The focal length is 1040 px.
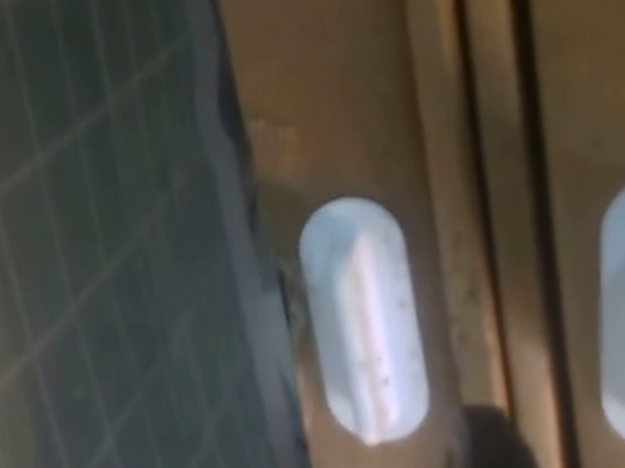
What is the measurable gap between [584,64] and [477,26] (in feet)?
0.049

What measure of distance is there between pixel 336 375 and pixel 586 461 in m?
0.039

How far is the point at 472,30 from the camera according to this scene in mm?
143

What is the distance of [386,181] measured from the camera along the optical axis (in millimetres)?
153

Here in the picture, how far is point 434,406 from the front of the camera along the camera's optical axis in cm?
16.1

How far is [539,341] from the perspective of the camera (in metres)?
0.154

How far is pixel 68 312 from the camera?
0.341m

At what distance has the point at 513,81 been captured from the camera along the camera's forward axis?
0.471 ft

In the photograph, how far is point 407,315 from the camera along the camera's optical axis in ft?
0.514

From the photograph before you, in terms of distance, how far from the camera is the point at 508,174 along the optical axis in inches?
5.79

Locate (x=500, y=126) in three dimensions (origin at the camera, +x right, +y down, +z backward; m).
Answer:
(0.026, -0.015, -0.146)

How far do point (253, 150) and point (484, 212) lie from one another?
1.39 inches

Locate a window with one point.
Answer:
(78, 289)

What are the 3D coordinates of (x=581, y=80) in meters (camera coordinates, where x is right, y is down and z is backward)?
(0.035, -0.020, -0.141)

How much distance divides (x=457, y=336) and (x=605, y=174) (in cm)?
3.2
